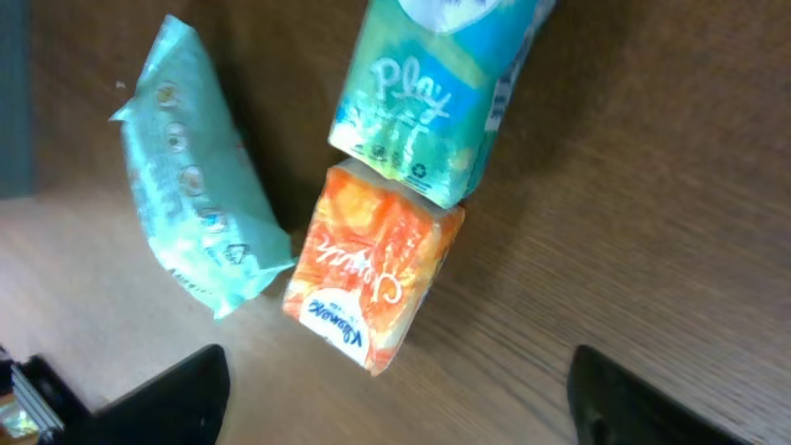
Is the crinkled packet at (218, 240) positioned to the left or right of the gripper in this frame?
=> I'm going with left.
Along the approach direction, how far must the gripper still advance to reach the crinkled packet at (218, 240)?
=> Around 3.2 inches to go.
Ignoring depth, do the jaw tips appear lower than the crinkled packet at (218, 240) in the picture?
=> Yes.
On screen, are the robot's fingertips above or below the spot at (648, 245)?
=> The robot's fingertips appear below the spot at (648, 245) in the photo.
